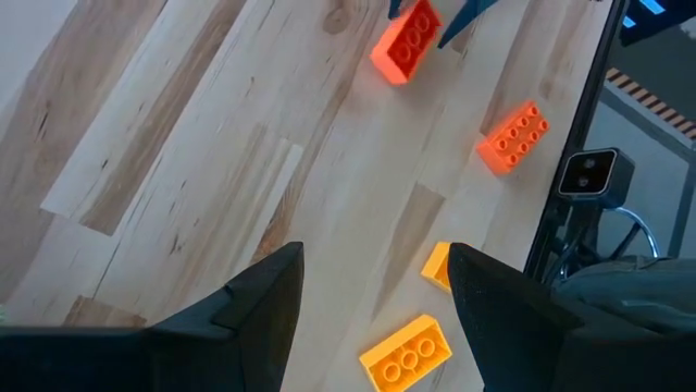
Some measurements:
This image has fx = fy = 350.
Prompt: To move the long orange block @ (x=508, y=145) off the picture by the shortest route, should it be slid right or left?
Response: right

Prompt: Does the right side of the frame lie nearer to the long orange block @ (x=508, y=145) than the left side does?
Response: yes

